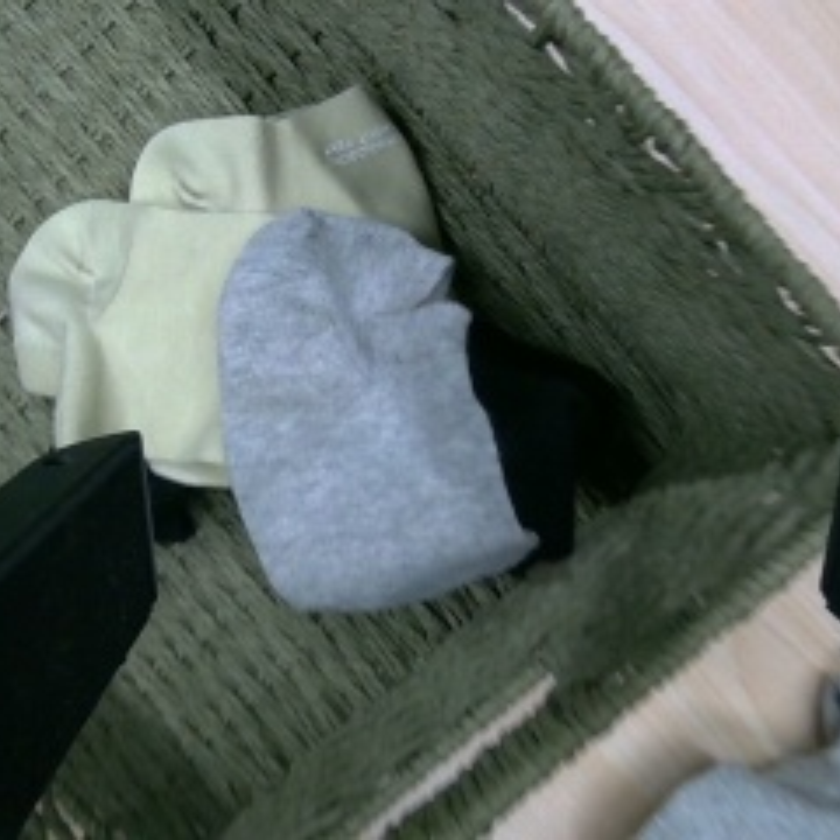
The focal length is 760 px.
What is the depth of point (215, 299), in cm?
22.9
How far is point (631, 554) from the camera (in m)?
0.20
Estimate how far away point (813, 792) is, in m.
0.25
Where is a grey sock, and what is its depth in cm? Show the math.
Location: (365, 463)
Endpoints: (295, 216), (409, 599)
Size in the image = √((409 - 295)² + (599 - 216)²) = 400 px
Real size ≈ 11.2 cm
Depth = focal length · real size / size in the image = 760 · 11.2 / 400 = 21.3 cm
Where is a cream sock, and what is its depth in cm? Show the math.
Location: (323, 155)
Endpoints: (164, 132), (416, 171)
Size in the image = √((416 - 164)² + (171 - 132)²) = 255 px
Real size ≈ 8.0 cm
Depth = focal length · real size / size in the image = 760 · 8.0 / 255 = 23.8 cm
